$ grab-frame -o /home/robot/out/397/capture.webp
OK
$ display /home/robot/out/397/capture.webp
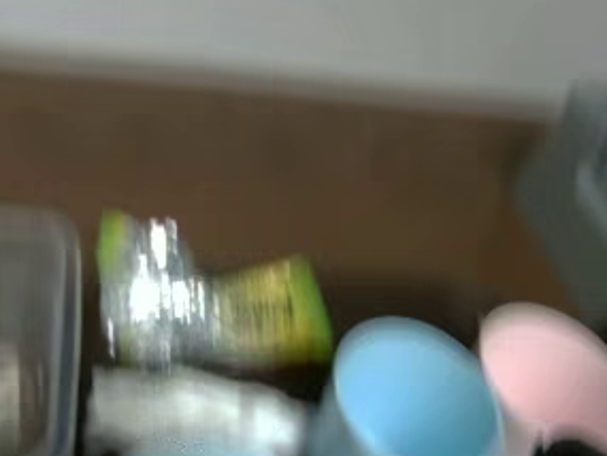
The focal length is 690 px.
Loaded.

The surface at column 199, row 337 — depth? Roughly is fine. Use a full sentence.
Relative to the camera, the surface at column 199, row 337 sits at a depth of 39 centimeters.
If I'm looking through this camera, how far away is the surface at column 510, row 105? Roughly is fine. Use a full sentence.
The distance from the camera to the surface at column 510, row 105 is 72 centimeters.
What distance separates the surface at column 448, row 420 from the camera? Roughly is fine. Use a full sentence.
From where the picture was taken, the surface at column 448, row 420 is about 33 centimeters away.
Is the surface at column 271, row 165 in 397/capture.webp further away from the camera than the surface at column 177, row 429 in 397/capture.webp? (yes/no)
Yes.
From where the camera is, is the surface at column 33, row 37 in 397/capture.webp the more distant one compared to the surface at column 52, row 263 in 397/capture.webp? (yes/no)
Yes.
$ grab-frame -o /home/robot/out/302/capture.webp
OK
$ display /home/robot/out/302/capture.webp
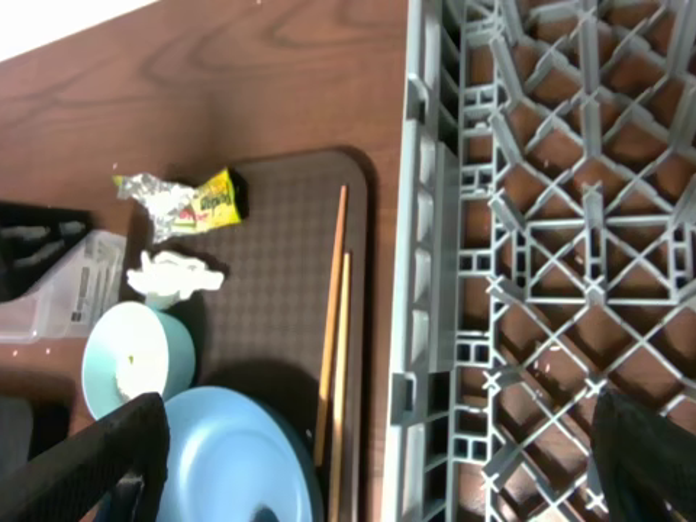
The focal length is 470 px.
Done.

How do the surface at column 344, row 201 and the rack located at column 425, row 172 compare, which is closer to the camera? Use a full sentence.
The nearer to the camera, of the surface at column 344, row 201 and the rack located at column 425, row 172, is the rack located at column 425, row 172.
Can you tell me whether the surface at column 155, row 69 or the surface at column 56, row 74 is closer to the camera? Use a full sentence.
Depth-wise, of the surface at column 155, row 69 and the surface at column 56, row 74, the nearer is the surface at column 155, row 69.
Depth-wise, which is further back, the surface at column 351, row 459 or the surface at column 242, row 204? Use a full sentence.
Ranking the surface at column 351, row 459 and the surface at column 242, row 204 by depth, the farther comes out as the surface at column 242, row 204.
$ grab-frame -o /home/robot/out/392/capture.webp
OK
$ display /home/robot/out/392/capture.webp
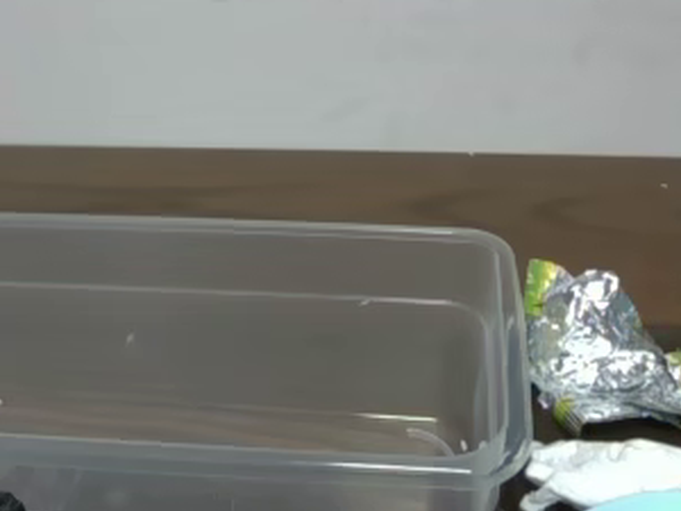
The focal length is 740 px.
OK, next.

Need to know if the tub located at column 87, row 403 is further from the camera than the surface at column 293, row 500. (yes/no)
Yes.
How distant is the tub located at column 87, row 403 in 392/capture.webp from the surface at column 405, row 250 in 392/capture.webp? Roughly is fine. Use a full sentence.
In the real scene, the surface at column 405, row 250 in 392/capture.webp and the tub located at column 87, row 403 in 392/capture.webp are separated by 18 centimeters, point to point.
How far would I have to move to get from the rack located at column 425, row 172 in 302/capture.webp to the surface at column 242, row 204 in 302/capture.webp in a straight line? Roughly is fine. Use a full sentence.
The 3D distance between the rack located at column 425, row 172 in 302/capture.webp and the surface at column 242, row 204 in 302/capture.webp comes to 23 centimeters.
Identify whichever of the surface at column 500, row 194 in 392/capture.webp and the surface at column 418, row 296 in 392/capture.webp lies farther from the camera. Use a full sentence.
Of the surface at column 500, row 194 in 392/capture.webp and the surface at column 418, row 296 in 392/capture.webp, the more remote from the camera is the surface at column 500, row 194 in 392/capture.webp.
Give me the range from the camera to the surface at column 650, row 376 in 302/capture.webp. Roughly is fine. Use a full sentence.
The picture puts the surface at column 650, row 376 in 302/capture.webp at a depth of 29 centimeters.
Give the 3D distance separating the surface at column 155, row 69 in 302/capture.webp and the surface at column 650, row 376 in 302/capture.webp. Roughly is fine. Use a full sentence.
The straight-line distance between the surface at column 155, row 69 in 302/capture.webp and the surface at column 650, row 376 in 302/capture.webp is 62 centimeters.
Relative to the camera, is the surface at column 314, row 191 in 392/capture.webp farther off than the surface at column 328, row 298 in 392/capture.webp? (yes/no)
Yes.
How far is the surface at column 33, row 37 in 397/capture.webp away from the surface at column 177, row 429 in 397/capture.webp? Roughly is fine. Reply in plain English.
Straight-line distance, the surface at column 33, row 37 in 397/capture.webp to the surface at column 177, row 429 in 397/capture.webp: 40 centimeters.
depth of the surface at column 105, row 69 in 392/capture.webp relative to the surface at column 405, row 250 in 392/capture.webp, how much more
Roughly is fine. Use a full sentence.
The offset in depth of the surface at column 105, row 69 in 392/capture.webp relative to the surface at column 405, row 250 in 392/capture.webp is 33 centimeters.
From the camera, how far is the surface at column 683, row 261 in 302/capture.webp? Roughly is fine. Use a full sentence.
The range from the camera to the surface at column 683, row 261 in 302/capture.webp is 28 centimeters.
